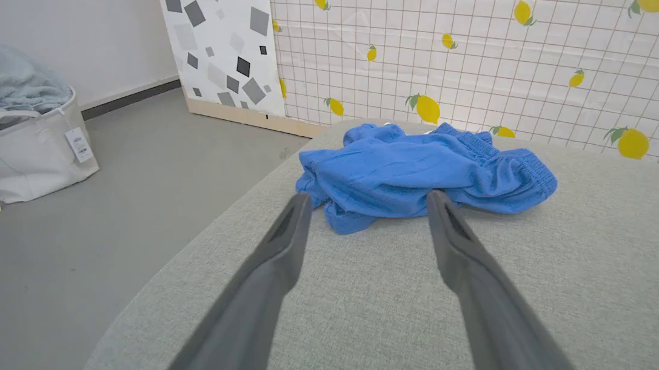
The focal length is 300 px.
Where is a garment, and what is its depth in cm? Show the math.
Pixel: (418, 172)
Endpoints: (295, 186), (537, 156)
Span in pixels = √((537 − 295)² + (186 − 156)²) = 244 px
True span ≈ 23.7 cm
Distance from the camera = focal length × true span / span in pixels = 300 × 23.7 / 244 = 29.1 cm
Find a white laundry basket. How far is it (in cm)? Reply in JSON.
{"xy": [25, 143], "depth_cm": 85.3}
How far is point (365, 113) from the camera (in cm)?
109.2
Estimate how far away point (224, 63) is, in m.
1.213
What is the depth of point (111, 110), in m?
1.532
